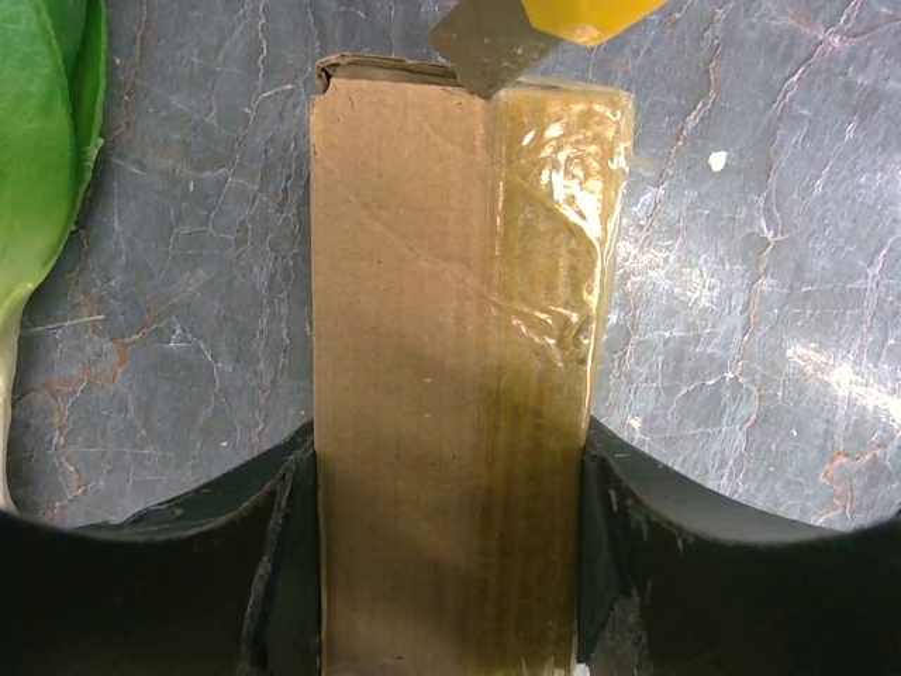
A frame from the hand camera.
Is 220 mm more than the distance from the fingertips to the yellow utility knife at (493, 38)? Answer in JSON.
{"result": true}
